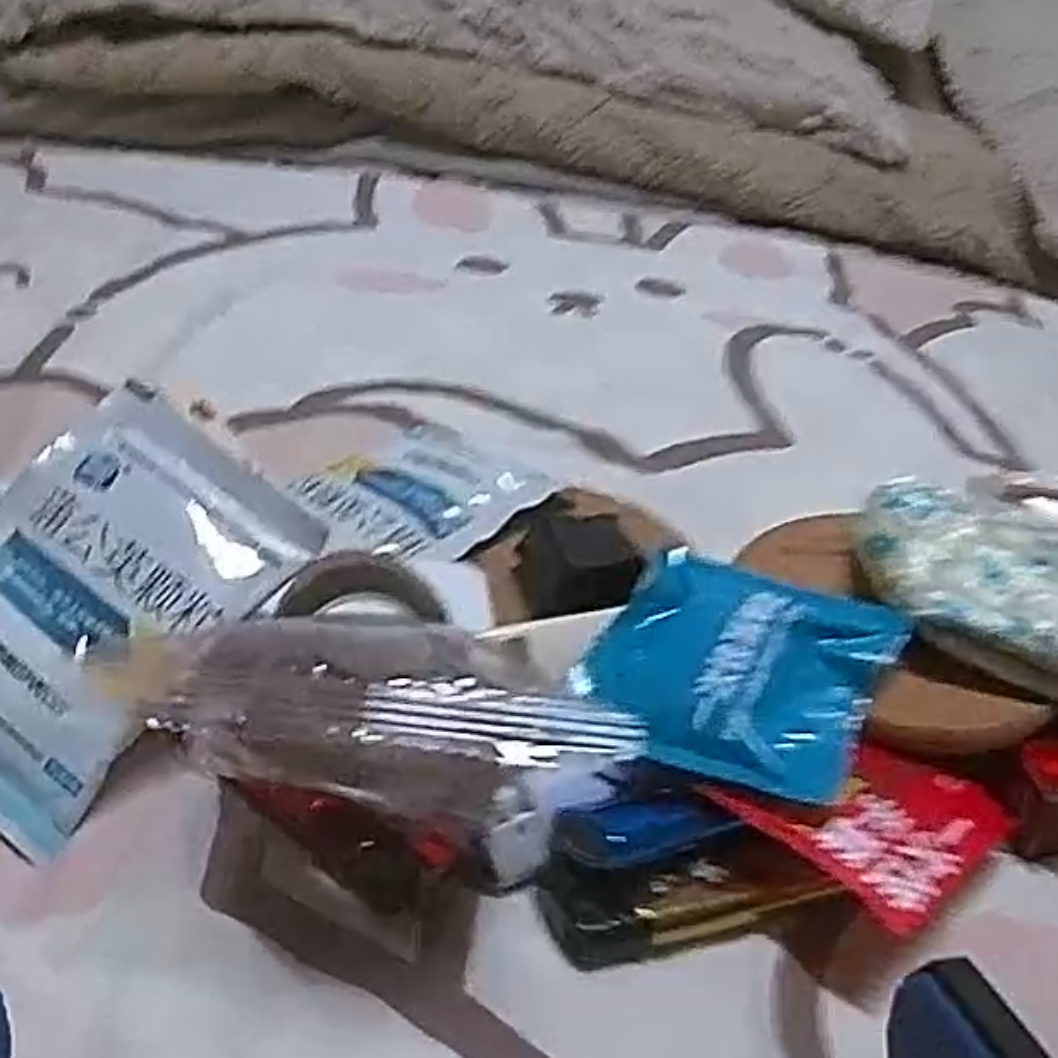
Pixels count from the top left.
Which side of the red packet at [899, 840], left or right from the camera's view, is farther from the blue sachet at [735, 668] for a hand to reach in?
Right.
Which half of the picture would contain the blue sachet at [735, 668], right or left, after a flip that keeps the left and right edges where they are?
Right.
